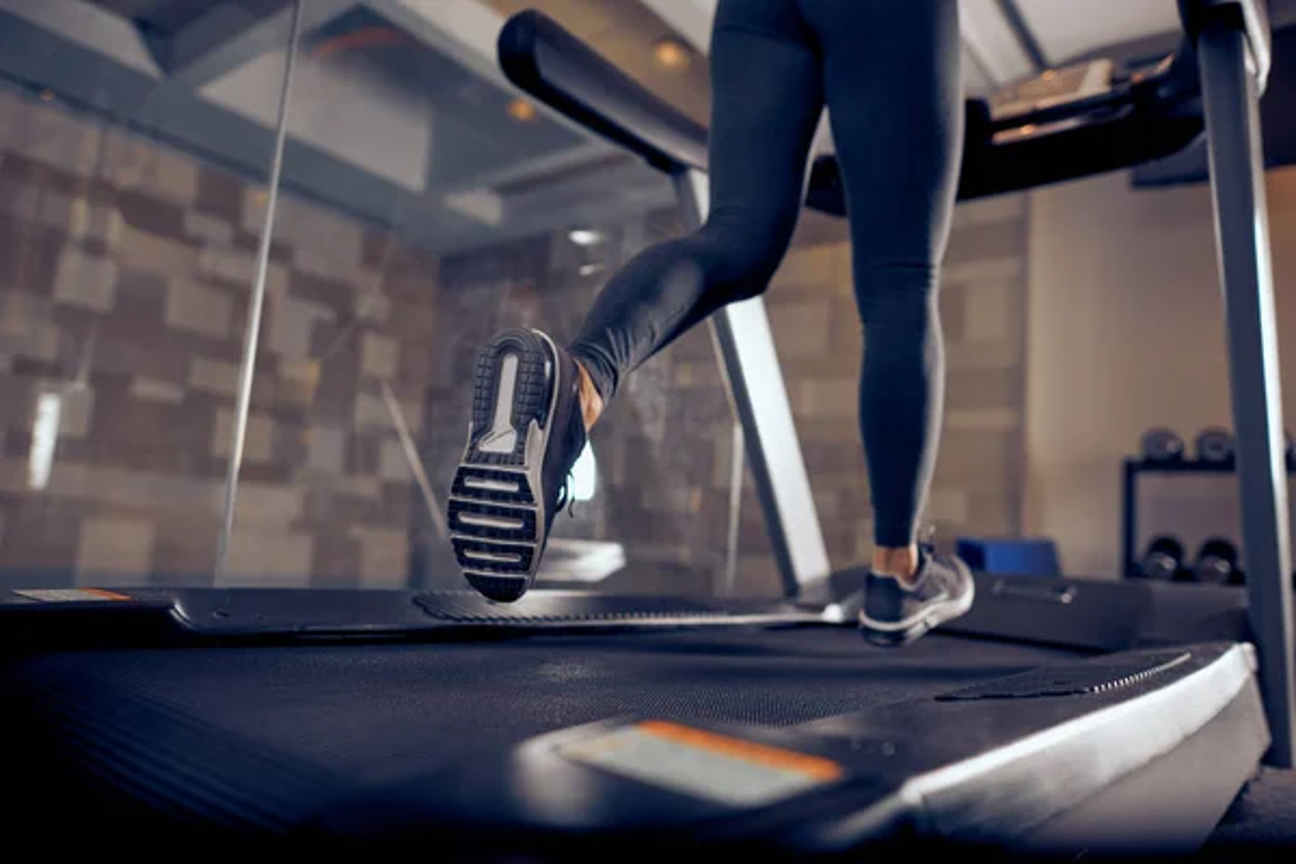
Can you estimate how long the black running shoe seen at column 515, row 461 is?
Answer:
22.7 cm
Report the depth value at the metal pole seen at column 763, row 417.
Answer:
201.0 cm
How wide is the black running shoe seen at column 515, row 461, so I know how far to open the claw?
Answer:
9.0 cm
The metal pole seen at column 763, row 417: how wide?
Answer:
7.6 cm
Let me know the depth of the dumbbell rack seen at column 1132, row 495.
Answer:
358.6 cm
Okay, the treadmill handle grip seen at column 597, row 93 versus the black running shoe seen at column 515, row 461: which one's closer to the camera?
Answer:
The black running shoe
